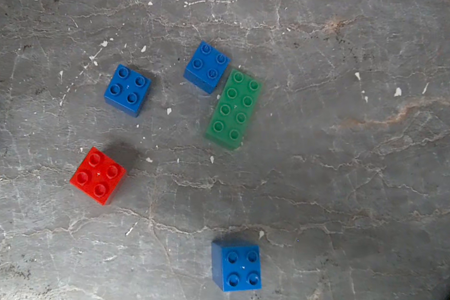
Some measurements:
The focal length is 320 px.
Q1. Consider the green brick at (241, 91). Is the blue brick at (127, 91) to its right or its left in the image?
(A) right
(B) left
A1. (B)

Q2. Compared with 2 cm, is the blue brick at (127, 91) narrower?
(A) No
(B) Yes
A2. (A)

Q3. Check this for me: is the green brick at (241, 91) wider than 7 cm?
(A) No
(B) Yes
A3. (A)

